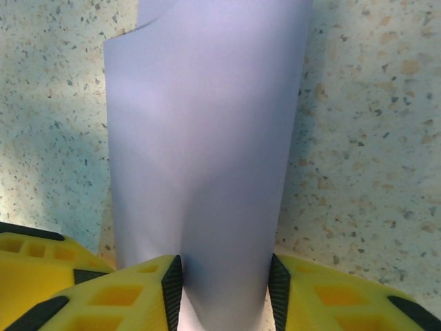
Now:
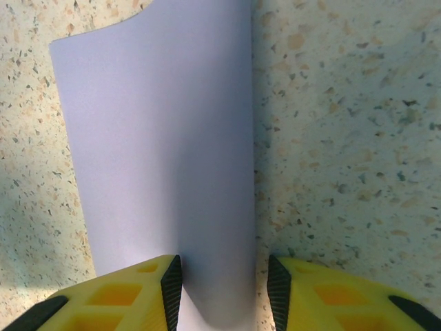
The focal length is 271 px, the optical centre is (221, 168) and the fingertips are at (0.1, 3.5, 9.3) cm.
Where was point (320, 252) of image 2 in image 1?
[365, 266]
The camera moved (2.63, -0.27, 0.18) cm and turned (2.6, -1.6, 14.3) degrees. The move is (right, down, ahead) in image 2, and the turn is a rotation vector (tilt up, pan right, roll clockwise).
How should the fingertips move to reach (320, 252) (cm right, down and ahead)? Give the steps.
Match in image 1: (365, 266)
Lens distortion: small
Without the rotation = (365, 266) rotated by (-2.6, 1.6, -14.3) degrees = (399, 241)
Shift in x = 399 - 320 = 79 px
Pixels from centre = 399 - 221 = 178 px
Depth = (focal length · move right - pixels from centre · move ahead) / shift = (271 · 2.63 - 178 · 0.18) / 79 = (712.73 - 32.04) / 79 = 680.69 / 79 = 8.6 cm
Right of the camera = (x - centre x) · depth / focal length = (320 - 221) · 8.6 / 271 = 3.1 cm
Down from the camera = (y - centre y) · depth / focal length = (252 - 168) · 8.6 / 271 = 2.7 cm
Offset = (right, down, depth) - fingertips = (3.1, 2.7, 8.6) - (0.1, 3.5, 9.3) = (3.0, -0.8, -0.7) cm
Between the fingers? maybe
